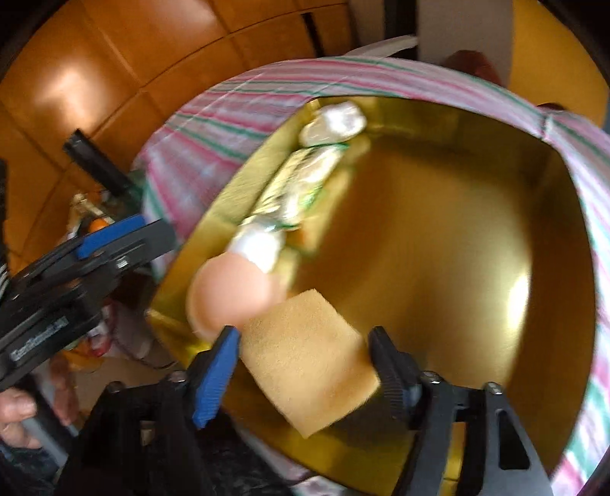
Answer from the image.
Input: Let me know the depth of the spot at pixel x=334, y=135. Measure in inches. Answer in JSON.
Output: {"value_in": 8.4}
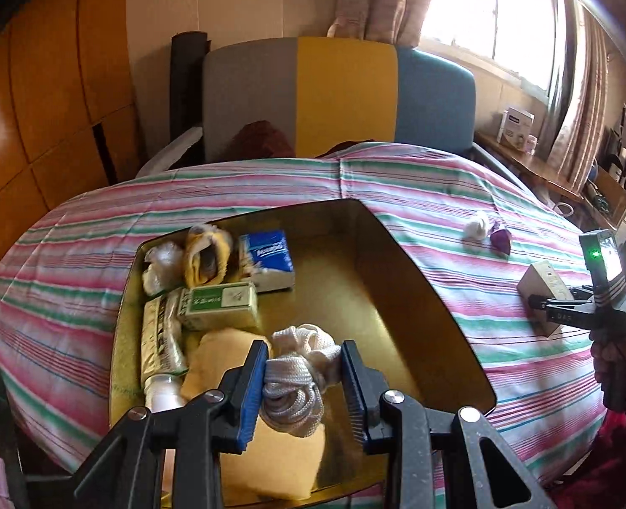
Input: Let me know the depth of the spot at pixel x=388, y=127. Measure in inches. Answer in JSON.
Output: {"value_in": 35.0}
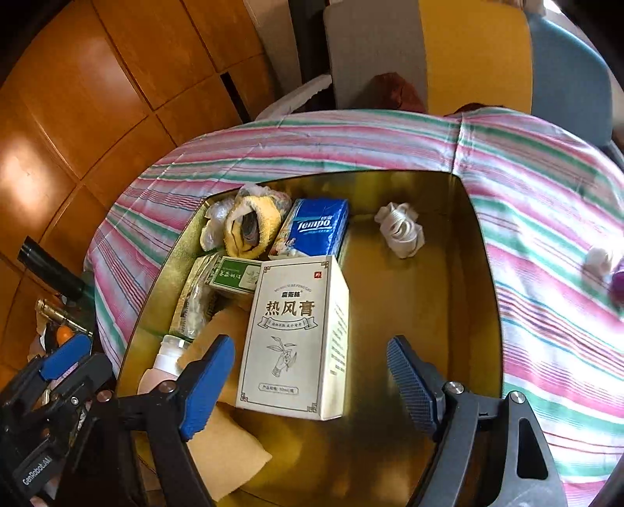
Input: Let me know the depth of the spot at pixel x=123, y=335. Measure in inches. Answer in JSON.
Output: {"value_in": 9.9}
